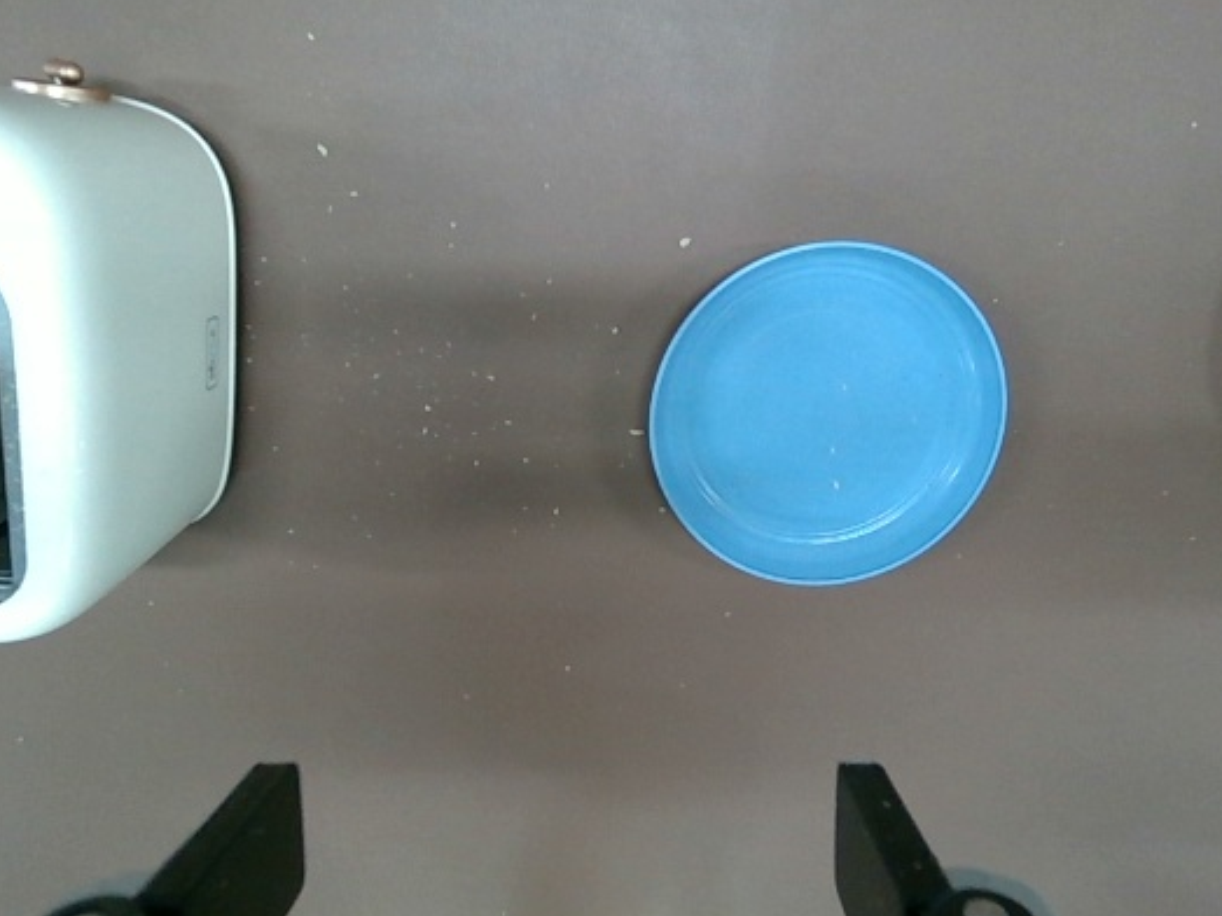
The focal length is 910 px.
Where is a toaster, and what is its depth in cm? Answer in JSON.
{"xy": [57, 248], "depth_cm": 33.3}
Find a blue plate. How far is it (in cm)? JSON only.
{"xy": [825, 428], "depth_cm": 52.3}
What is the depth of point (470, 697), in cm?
58.1
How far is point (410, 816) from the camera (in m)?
0.609
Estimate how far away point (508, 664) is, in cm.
57.4
